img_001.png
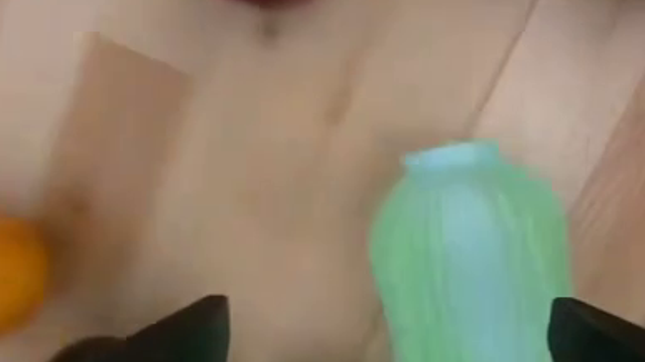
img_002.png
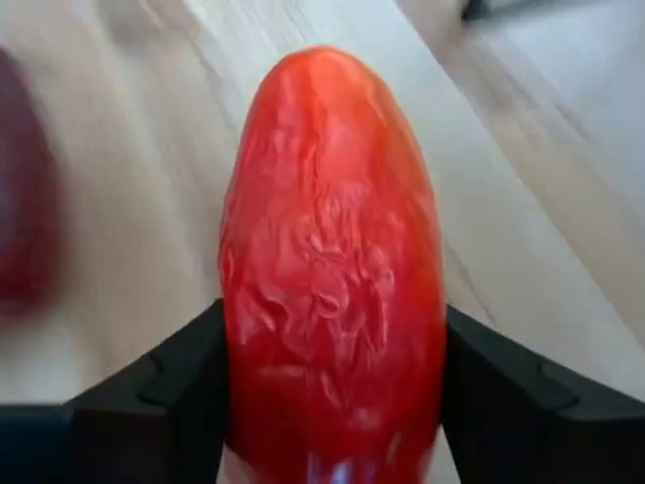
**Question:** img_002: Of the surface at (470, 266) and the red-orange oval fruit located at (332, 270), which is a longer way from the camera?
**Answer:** the surface at (470, 266)

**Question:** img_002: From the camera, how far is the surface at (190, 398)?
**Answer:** 6.6 cm

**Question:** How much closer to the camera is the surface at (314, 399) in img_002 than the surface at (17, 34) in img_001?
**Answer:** 10.4 cm

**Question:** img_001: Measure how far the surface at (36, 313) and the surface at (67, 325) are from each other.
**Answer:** 1.1 cm

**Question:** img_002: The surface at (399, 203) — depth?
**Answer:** 8.7 cm

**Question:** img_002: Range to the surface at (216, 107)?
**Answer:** 17.5 cm

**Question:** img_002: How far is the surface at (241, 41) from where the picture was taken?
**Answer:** 19.2 cm

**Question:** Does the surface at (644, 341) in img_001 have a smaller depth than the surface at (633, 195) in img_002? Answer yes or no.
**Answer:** yes

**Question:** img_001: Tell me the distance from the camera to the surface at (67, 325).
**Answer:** 19.2 cm

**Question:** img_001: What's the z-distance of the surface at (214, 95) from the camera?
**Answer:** 17.8 cm

